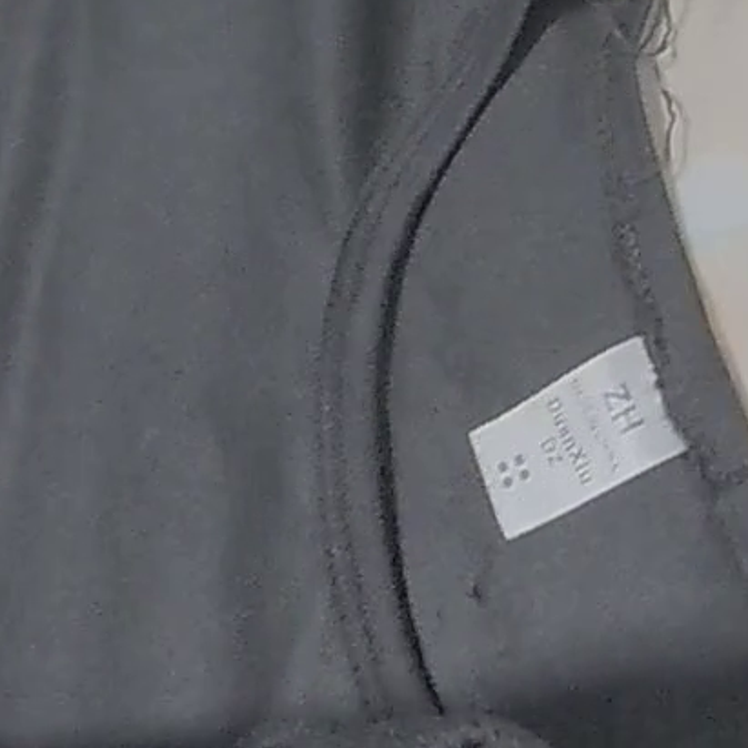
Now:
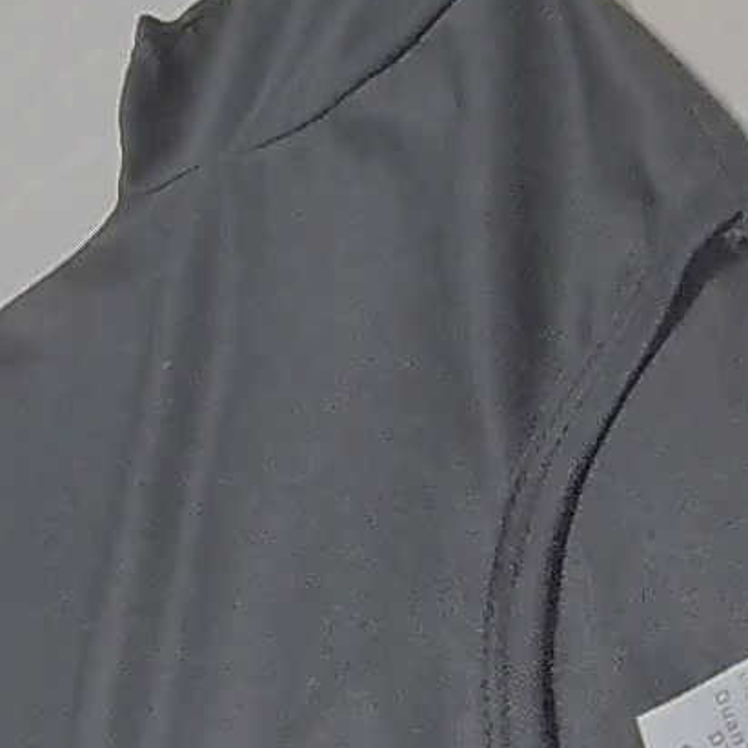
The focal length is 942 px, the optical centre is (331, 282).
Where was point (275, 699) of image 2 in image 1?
[113, 449]
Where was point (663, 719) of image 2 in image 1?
[496, 432]
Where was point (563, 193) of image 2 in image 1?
out of view
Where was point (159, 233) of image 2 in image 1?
[12, 24]
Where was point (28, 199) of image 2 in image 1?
out of view
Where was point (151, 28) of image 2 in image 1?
out of view
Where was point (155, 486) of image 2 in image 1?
out of view
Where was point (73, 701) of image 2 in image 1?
out of view
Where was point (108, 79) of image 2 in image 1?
out of view
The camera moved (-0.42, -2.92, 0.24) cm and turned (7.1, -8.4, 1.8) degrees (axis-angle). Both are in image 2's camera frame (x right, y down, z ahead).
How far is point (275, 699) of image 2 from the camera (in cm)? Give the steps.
Match in image 1: (113, 449)
Lens distortion: too large to triangulate
Depth by eye: about 19.6 cm
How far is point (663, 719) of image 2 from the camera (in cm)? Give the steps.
Match in image 1: (496, 432)
Lens distortion: too large to triangulate
Depth by eye: about 14.1 cm
